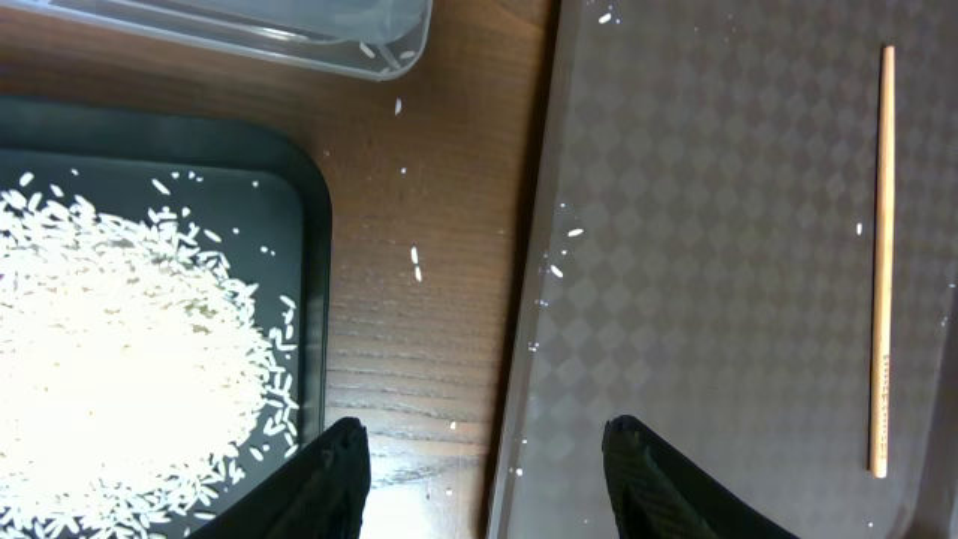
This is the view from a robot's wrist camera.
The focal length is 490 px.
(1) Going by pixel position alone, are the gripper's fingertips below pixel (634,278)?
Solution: Yes
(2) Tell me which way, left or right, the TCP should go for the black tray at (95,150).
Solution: left
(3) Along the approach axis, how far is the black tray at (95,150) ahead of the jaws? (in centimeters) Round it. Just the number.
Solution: 9
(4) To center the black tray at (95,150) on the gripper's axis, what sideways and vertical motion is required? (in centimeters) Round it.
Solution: left: 13 and up: 4
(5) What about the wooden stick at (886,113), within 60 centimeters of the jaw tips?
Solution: Yes
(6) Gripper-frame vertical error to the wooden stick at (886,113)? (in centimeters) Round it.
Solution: up: 3
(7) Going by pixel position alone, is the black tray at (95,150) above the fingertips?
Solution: Yes
